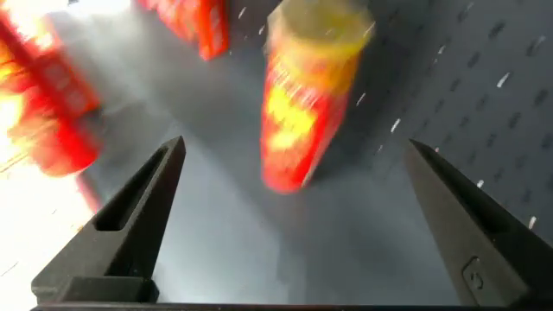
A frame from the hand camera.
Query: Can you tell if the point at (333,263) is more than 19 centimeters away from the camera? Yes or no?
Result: yes
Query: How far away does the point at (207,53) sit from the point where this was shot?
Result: 48.7 centimeters
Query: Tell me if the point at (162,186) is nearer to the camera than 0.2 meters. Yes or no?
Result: yes
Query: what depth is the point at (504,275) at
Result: 6.7 centimeters
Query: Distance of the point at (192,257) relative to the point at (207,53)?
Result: 33.8 centimeters
